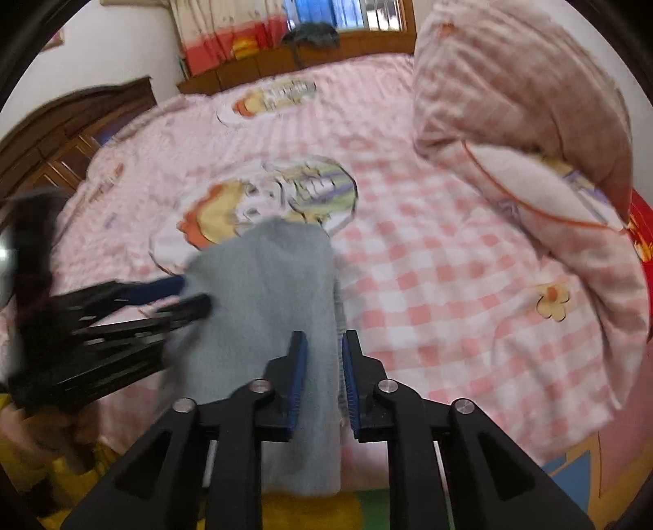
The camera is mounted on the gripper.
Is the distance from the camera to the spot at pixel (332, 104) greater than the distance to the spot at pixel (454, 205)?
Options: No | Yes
Yes
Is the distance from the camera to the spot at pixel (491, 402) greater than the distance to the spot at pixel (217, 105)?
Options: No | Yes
No
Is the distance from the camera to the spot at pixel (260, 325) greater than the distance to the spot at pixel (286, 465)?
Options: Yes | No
Yes
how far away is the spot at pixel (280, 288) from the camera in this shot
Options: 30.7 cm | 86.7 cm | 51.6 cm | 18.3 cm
18.3 cm
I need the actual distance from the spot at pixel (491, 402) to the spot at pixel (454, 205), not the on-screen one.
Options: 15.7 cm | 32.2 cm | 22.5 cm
22.5 cm
